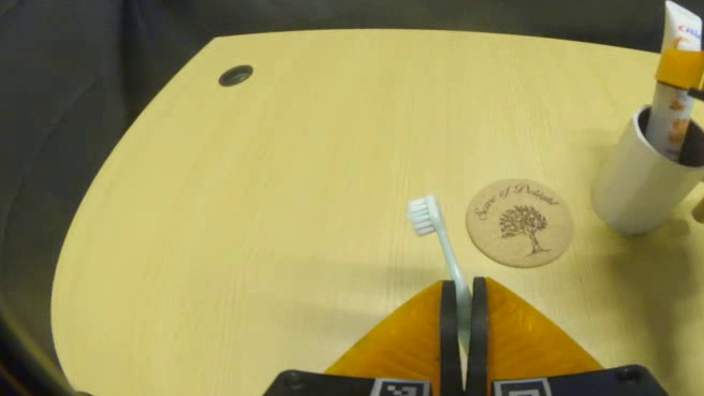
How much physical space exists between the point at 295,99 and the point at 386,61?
0.152 meters

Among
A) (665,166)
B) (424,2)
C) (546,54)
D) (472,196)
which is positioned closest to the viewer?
(665,166)

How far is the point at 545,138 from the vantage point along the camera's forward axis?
0.332m

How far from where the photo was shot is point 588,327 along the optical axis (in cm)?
20.9

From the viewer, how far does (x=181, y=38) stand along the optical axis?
0.790 m

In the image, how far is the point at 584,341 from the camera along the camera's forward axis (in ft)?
0.668

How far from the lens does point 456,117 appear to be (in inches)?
14.68

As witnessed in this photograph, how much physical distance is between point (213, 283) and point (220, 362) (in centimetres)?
8.3

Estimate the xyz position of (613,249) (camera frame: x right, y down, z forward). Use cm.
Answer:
(22.7, 6.4, 24.2)

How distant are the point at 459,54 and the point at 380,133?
0.738 ft

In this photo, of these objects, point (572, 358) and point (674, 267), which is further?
point (674, 267)

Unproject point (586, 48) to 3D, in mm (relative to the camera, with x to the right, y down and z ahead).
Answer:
(395, -293, 438)

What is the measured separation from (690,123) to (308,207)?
14.74 inches

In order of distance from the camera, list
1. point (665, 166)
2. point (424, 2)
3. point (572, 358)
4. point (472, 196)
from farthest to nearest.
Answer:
point (424, 2), point (472, 196), point (665, 166), point (572, 358)

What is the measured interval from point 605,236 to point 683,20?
229 millimetres

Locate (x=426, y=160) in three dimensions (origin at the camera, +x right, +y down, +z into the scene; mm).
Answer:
(76, -43, 342)

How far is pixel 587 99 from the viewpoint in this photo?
14.15 inches

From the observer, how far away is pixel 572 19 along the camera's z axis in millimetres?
494

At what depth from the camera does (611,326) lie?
203 mm

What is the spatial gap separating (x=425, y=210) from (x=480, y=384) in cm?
10.9

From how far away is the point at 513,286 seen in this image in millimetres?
249

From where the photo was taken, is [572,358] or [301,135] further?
[301,135]
